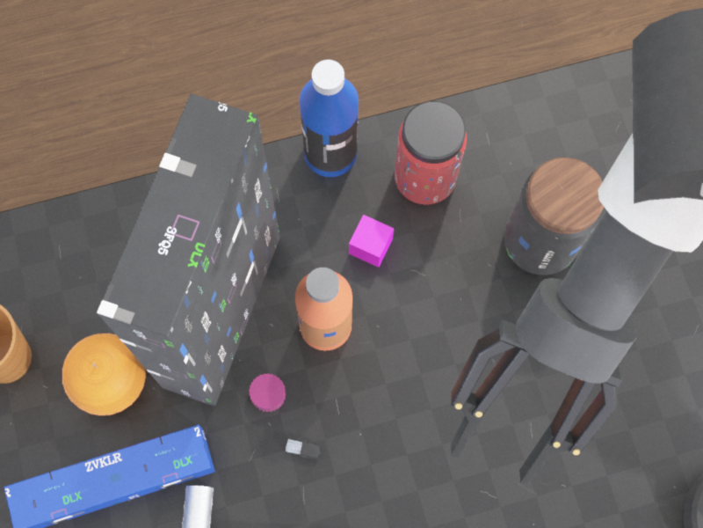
Estimate the camera's range to the bottle seen at (x=329, y=121).
=> Around 41 inches.
Which one is farther, camera-wise: the box seen at (x=197, y=252) or pixel (x=351, y=306)?
=> Pixel (x=351, y=306).
depth from camera for pixel (x=8, y=284)
=> Around 45 inches.
So how far away from us is the cap seen at (x=267, y=392) in this picture?
=> Around 43 inches.
Between pixel (x=544, y=356) and pixel (x=61, y=203), which is further from where the shot was taken?
=> Pixel (x=61, y=203).
Depth of pixel (x=588, y=449) from the viewer?
=> Around 43 inches.
Taking depth into account, what's the distance between the cap seen at (x=267, y=392) and the box seen at (x=197, y=252)?
=> Around 12 inches.
Looking at this photo, what's the depth of pixel (x=192, y=441)?
=> Around 42 inches.
